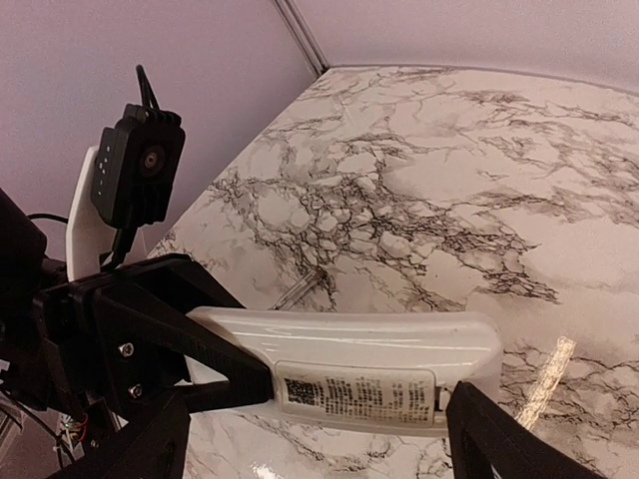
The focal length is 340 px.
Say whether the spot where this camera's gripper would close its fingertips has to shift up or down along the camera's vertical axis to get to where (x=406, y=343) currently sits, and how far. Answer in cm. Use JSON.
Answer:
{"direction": "up", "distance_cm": 1.8}

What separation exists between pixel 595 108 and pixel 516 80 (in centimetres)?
12.4

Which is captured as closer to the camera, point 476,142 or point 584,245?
point 584,245

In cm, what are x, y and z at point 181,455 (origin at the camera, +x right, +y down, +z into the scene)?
(-3.9, 6.6, 8.4)

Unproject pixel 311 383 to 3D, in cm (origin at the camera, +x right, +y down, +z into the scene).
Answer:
(0.0, 5.1, 11.2)

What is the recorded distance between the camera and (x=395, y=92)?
502 mm

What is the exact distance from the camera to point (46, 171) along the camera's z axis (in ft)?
1.475

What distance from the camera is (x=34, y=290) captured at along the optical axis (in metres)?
0.160

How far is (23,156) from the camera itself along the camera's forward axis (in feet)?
1.359

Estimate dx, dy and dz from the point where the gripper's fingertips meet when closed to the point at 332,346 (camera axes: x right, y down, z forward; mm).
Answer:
(5, -15, 17)

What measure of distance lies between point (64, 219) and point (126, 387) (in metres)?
0.506

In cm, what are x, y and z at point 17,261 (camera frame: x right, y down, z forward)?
(-16.6, 1.4, 14.4)

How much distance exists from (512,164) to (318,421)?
1.074ft

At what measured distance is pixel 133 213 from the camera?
0.141m

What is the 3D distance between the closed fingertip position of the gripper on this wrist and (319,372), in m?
0.017

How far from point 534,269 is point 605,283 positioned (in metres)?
0.065

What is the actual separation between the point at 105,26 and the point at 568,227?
27.56 inches

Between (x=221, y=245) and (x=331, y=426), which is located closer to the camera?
(x=331, y=426)

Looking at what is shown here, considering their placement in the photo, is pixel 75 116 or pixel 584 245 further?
pixel 75 116

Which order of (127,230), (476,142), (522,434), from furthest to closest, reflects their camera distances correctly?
(476,142)
(127,230)
(522,434)

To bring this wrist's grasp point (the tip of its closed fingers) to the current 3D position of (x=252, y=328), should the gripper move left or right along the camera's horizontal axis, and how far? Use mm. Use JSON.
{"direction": "left", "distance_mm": 25}

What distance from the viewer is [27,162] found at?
1.384 feet

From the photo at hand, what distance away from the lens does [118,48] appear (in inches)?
18.30

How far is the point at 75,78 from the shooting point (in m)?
0.434

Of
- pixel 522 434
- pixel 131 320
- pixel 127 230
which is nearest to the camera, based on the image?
pixel 522 434

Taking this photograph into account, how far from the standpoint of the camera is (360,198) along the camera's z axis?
39.4 cm

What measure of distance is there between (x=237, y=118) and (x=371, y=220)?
0.432m
